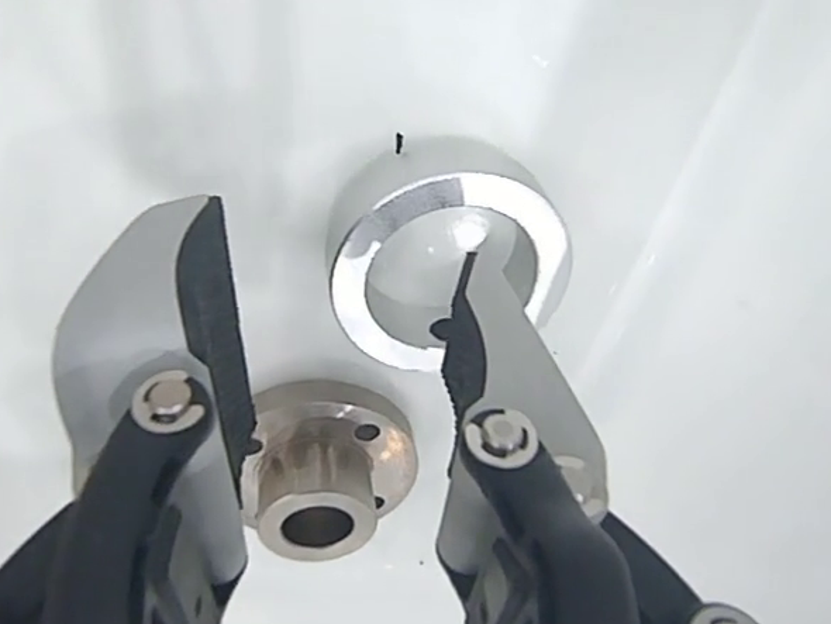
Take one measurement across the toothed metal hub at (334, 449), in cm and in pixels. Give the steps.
Actual size ≈ 4.7 cm
Endpoints: (334, 381), (334, 559)
Size in pixels = 559 − 381 = 178 px
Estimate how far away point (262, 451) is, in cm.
16.9
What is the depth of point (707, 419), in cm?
19.7
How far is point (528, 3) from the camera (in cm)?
12.3
